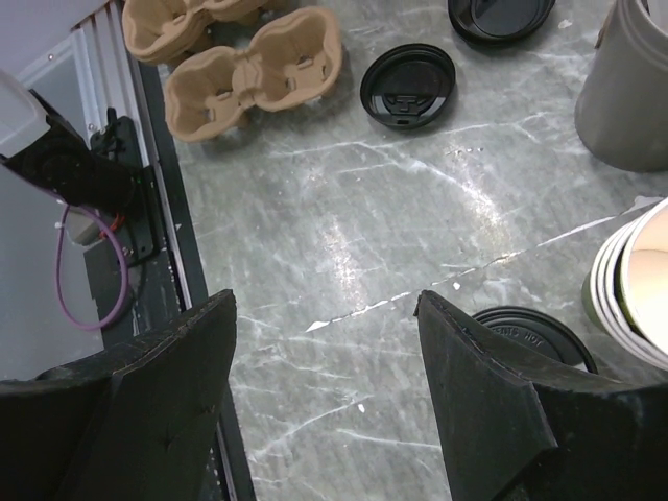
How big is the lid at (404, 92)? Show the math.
True size ~ 8.6 cm
Opposite edges: (388, 125), (428, 45)
Size in pixels = sqrt((428 - 388)**2 + (125 - 45)**2) = 89 px
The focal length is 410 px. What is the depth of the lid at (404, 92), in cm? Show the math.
Depth = focal length * true size / size in pixels = 410 * 8.6 / 89 = 39.6 cm
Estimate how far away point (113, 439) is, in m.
0.07
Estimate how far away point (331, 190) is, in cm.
42.6
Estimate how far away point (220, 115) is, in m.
0.49
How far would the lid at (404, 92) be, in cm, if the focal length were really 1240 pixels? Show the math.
Depth = focal length * true size / size in pixels = 1240 * 8.6 / 89 = 119.8 cm
